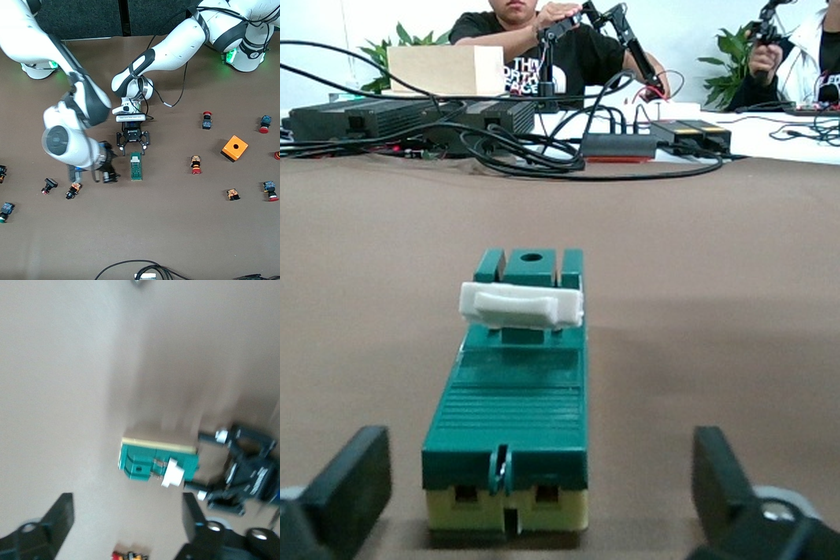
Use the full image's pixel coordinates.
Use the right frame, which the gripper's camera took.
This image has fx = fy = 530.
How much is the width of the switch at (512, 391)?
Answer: 43 mm
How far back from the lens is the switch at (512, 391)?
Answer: 159 mm
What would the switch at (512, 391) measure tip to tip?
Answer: 96 mm
